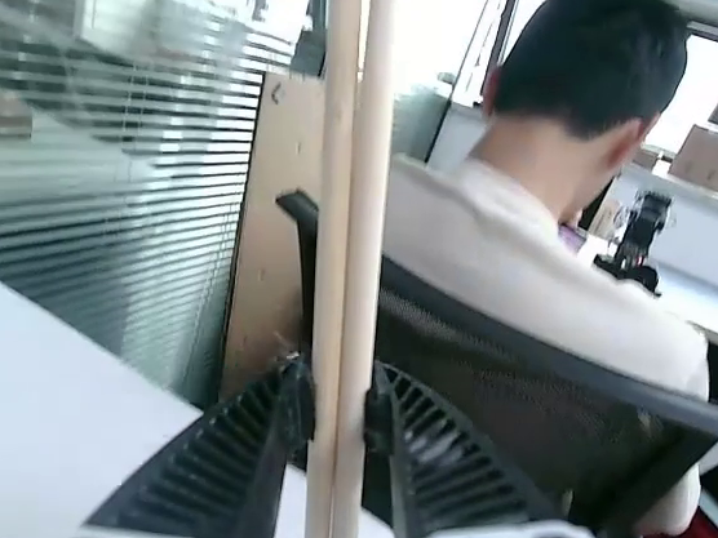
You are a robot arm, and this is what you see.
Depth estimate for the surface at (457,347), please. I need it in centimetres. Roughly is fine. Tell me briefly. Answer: From the lens, the surface at (457,347) is about 52 cm away.
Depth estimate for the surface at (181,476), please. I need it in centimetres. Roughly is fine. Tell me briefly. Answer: From the lens, the surface at (181,476) is about 9 cm away.
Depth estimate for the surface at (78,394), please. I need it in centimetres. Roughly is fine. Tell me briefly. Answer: From the lens, the surface at (78,394) is about 51 cm away.
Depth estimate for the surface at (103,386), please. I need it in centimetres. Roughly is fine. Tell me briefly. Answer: From the lens, the surface at (103,386) is about 52 cm away.
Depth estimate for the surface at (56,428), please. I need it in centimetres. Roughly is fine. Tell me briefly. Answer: From the lens, the surface at (56,428) is about 46 cm away.
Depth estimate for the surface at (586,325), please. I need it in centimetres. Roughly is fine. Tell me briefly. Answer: From the lens, the surface at (586,325) is about 51 cm away.
